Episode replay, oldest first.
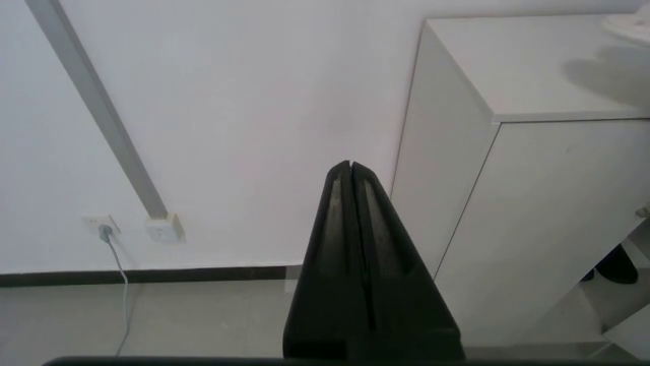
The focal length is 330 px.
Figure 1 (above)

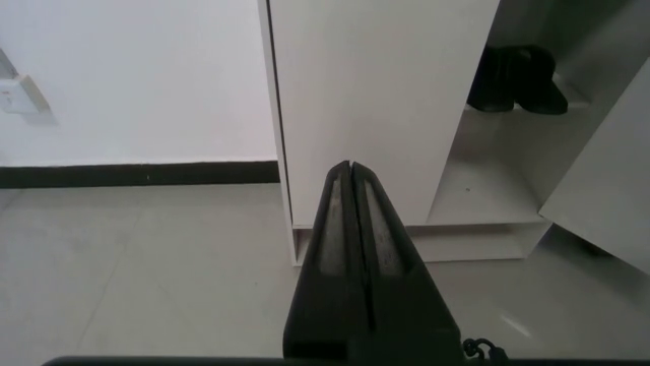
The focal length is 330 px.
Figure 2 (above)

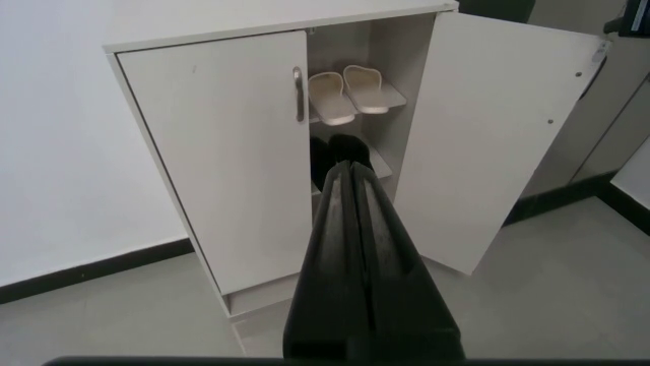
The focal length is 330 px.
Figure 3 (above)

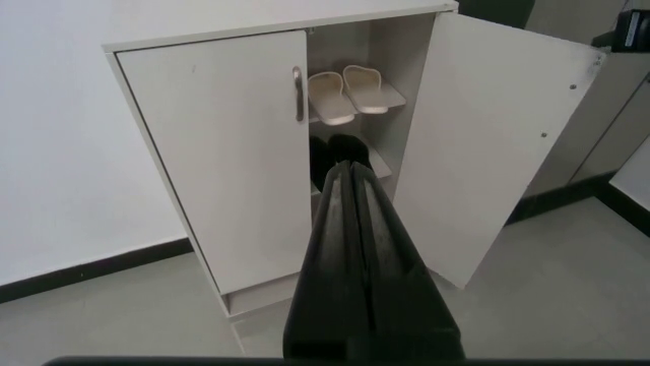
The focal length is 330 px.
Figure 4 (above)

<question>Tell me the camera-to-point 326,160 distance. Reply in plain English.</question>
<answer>About 819 mm.</answer>
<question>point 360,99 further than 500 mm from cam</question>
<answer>Yes.</answer>
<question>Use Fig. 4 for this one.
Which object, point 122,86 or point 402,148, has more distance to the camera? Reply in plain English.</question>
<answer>That would be point 402,148.</answer>
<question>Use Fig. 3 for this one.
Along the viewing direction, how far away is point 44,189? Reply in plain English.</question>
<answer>Estimated at 753 mm.</answer>
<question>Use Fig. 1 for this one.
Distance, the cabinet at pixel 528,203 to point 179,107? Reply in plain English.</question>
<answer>Somewhere around 558 mm.</answer>
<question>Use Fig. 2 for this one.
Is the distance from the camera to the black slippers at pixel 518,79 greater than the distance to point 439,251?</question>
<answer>No.</answer>
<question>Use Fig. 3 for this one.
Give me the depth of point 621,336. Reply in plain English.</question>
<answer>Its depth is about 930 mm.</answer>
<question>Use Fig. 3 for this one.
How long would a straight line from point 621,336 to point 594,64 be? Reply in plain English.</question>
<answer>~887 mm</answer>
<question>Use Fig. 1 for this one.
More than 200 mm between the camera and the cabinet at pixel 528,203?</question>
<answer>Yes.</answer>
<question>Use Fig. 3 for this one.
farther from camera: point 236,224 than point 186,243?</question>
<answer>No.</answer>
